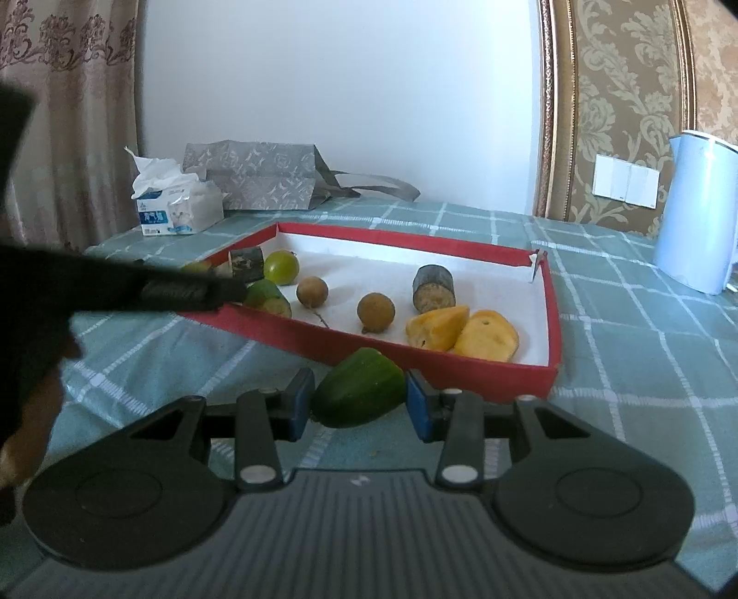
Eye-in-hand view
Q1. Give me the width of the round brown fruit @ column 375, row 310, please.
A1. Something like 1.1 inches.

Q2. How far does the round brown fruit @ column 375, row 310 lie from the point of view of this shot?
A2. The camera is 10.3 inches from the round brown fruit @ column 375, row 310.

